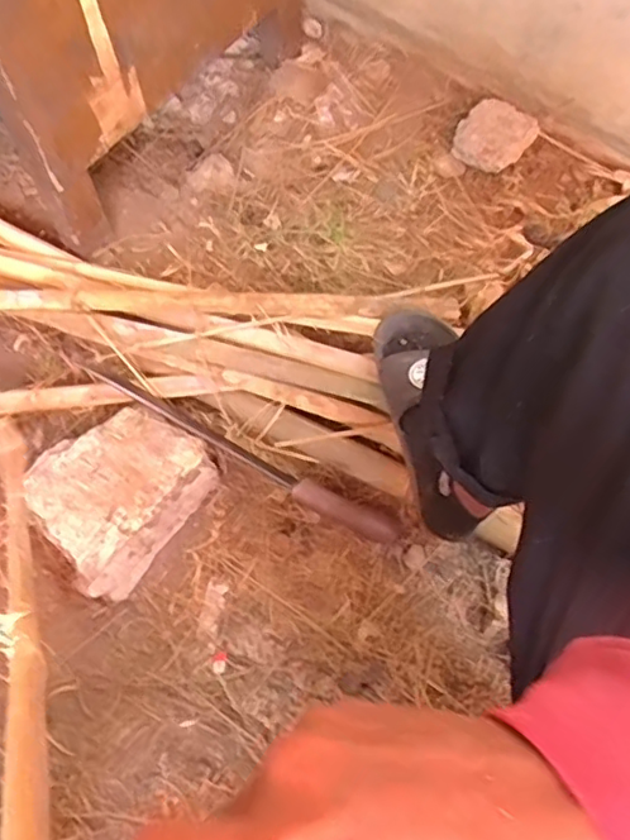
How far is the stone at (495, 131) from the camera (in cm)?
98.2
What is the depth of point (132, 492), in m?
0.775
